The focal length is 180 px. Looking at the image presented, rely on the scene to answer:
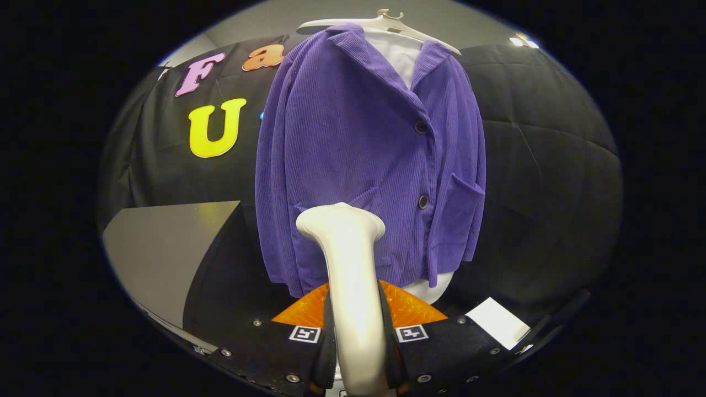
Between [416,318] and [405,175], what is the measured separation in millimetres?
212

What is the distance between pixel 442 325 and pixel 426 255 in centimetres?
24.5

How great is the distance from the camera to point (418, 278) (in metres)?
0.302

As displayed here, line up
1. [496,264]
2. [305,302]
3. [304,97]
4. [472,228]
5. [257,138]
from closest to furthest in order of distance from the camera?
[305,302]
[304,97]
[472,228]
[496,264]
[257,138]

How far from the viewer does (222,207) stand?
273mm

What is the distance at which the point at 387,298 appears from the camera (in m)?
0.107

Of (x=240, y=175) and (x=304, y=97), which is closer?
(x=304, y=97)

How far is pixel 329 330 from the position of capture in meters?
0.070

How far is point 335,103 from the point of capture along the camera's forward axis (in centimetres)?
20.2

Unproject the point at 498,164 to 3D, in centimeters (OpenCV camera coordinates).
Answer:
(55.3, -18.8, 53.2)

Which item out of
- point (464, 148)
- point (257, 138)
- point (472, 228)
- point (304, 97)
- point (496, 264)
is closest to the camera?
point (304, 97)

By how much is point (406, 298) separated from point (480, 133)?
1.165 ft

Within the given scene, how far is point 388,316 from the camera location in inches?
3.29

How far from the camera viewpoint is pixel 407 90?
196mm

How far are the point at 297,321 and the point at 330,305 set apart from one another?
2.8 cm

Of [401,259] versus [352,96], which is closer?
[352,96]

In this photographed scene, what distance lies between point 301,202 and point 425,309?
8.01 inches

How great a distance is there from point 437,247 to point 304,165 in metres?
0.268

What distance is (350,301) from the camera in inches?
4.03

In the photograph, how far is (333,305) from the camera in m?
0.103

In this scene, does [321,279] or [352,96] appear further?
[321,279]

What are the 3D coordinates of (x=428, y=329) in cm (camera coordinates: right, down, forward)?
(3.3, 6.6, 6.0)

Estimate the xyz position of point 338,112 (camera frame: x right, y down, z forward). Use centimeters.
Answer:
(-2.5, -14.1, 20.7)
